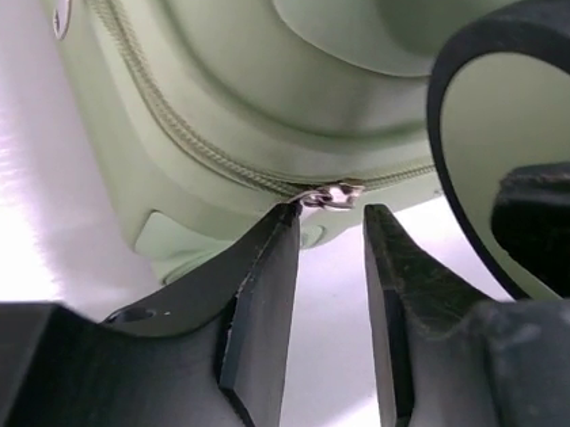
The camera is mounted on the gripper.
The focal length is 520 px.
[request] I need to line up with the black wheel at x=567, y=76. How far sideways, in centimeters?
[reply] right by 3.3cm
